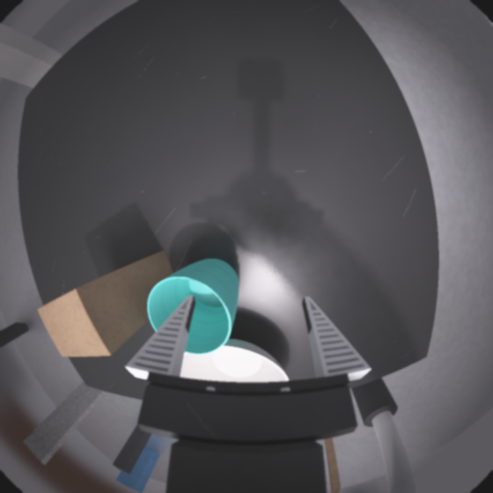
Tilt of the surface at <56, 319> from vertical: 90°
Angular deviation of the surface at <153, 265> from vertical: 0°
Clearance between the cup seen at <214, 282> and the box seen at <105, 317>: 0.01 metres
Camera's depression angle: 78°
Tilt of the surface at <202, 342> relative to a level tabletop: 89°
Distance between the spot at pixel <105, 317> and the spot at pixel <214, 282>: 0.11 metres
